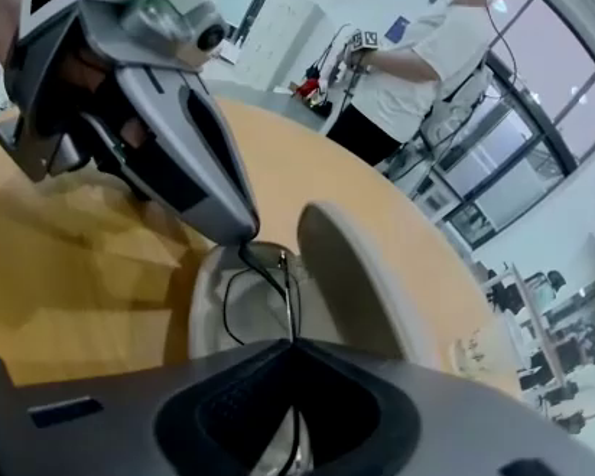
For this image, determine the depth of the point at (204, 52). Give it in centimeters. 9.2 cm
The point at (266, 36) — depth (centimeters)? 308.3 cm
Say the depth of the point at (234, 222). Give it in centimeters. 11.3 cm
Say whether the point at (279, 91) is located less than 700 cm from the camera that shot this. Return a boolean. true
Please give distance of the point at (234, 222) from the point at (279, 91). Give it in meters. 4.381 m
